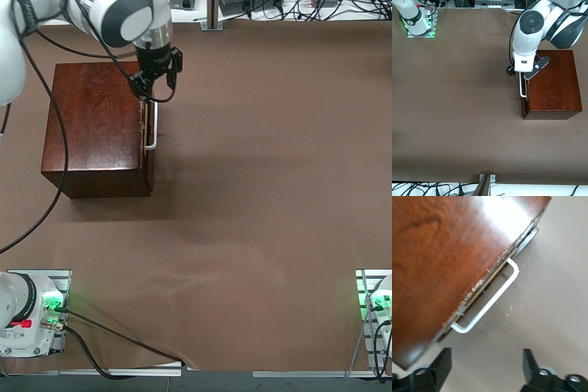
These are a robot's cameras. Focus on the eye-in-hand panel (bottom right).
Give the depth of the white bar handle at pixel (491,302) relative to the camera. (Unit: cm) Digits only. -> 31.5
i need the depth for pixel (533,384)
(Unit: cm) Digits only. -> 9.3
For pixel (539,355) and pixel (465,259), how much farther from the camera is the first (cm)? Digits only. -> 22.4
